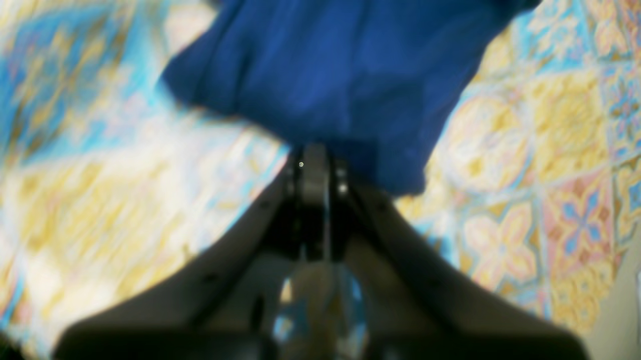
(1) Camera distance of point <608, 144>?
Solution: ~25.8 centimeters
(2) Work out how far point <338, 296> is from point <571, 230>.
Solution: ~22.5 centimeters
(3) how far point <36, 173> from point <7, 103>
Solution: ~4.0 centimeters
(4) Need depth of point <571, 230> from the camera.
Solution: ~24.7 centimeters
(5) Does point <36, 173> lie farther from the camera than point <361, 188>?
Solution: yes
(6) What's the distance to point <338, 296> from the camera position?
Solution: ~19.4 centimeters
